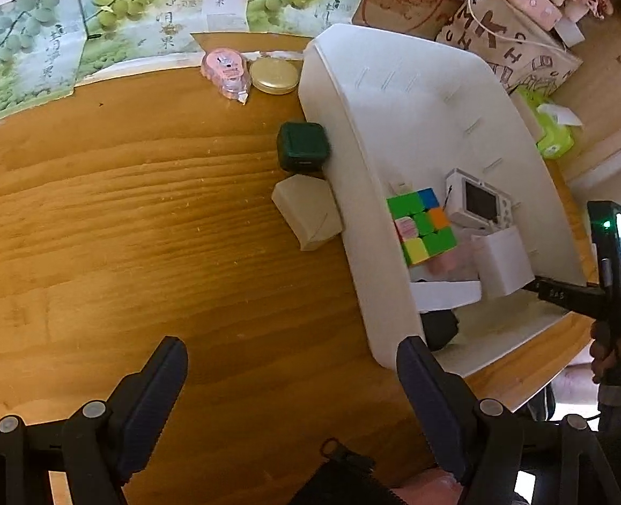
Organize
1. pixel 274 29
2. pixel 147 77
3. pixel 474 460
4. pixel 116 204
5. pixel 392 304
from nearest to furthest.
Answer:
pixel 474 460
pixel 392 304
pixel 116 204
pixel 147 77
pixel 274 29

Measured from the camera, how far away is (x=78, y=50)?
26.6 cm

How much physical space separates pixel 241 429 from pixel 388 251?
0.166m

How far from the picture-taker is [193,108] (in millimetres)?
285

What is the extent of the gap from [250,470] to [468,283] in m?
0.217

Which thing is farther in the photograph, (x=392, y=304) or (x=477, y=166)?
(x=477, y=166)

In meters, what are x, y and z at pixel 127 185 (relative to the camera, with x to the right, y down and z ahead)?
(-0.154, -0.057, 0.245)

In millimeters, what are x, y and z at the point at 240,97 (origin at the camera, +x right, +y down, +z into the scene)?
(-66, -151, 292)

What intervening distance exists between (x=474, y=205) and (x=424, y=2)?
1.088 ft

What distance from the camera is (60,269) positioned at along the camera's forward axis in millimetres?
209

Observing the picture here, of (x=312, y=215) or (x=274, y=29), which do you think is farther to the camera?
(x=274, y=29)

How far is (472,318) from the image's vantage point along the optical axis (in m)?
0.294

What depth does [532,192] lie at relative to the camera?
309 mm

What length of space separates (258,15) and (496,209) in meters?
0.376

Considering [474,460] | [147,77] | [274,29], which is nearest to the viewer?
[474,460]

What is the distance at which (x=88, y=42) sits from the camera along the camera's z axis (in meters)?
0.274

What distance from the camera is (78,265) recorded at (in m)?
0.215

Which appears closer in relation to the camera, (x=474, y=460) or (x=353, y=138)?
(x=474, y=460)

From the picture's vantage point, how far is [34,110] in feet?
0.768

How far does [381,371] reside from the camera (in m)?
0.261

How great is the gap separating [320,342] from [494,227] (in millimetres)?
221

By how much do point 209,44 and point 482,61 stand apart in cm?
33.1

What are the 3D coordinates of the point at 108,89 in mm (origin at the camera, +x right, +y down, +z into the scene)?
(-207, -171, 266)
